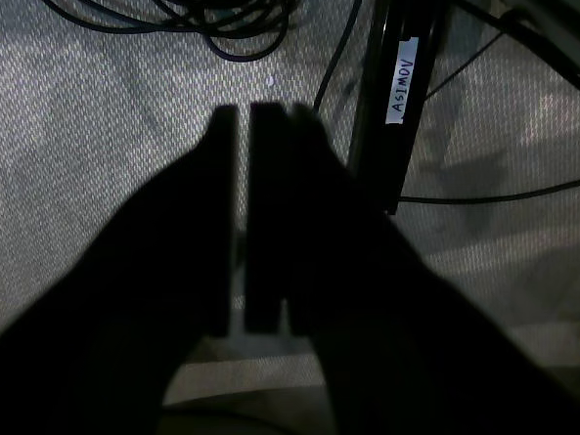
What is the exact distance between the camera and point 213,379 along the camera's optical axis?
1.15 m

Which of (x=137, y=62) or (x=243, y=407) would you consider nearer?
(x=137, y=62)

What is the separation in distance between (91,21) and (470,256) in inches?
26.55

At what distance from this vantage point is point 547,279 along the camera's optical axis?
3.073 ft

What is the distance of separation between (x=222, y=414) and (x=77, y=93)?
83.9 cm

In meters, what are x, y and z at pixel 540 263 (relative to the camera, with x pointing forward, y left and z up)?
(0.913, -0.416, -0.075)

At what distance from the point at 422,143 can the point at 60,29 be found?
502 mm

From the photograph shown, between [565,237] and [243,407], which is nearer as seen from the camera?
[565,237]

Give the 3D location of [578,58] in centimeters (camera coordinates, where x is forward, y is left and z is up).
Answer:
(25.1, -13.5, 7.5)

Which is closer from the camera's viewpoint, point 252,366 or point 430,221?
point 430,221

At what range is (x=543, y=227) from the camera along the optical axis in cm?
86.4

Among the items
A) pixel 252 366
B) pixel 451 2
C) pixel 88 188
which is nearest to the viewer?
pixel 451 2

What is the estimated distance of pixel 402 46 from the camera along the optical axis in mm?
597

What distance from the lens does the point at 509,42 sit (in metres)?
0.67

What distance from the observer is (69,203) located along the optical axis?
2.598 feet

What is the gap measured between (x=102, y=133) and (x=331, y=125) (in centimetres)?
31.6

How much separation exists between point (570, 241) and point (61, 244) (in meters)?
0.82

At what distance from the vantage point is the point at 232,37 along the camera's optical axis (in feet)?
2.08

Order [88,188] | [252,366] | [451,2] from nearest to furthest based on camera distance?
[451,2] < [88,188] < [252,366]

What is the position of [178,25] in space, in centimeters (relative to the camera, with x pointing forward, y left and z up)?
(62.2, 13.5, 23.2)

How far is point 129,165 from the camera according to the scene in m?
0.75

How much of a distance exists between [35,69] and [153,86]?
15.2 cm

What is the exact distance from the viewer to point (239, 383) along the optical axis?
116.5 cm
